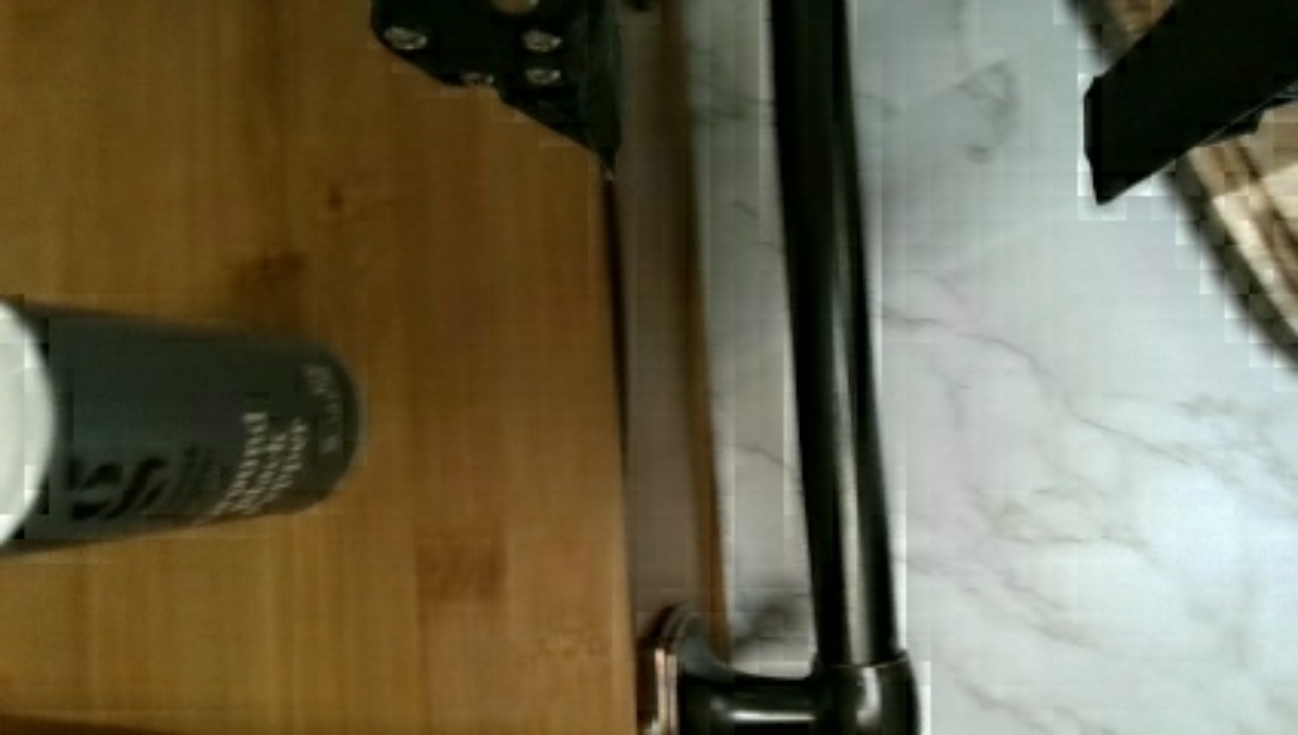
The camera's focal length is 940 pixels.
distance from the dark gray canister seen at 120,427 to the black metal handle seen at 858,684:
17 cm
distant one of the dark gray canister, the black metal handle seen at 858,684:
the black metal handle
